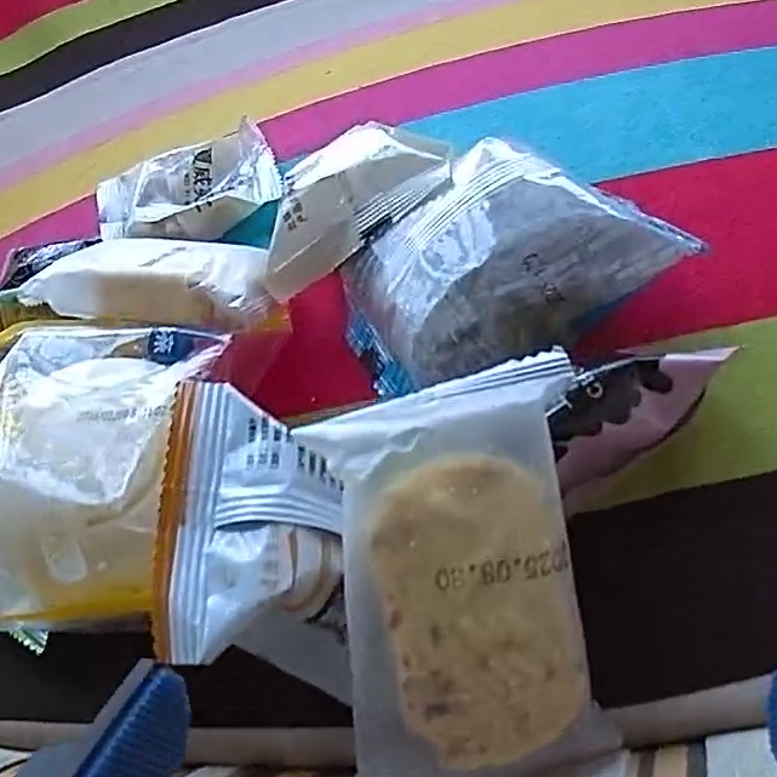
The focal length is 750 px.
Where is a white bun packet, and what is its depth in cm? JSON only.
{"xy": [72, 478], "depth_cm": 14.9}
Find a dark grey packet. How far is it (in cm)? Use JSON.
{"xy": [496, 260], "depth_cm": 16.8}
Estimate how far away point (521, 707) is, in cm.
13.1
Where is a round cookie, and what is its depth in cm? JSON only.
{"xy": [472, 611], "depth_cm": 12.9}
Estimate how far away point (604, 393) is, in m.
0.15
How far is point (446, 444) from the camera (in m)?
0.13
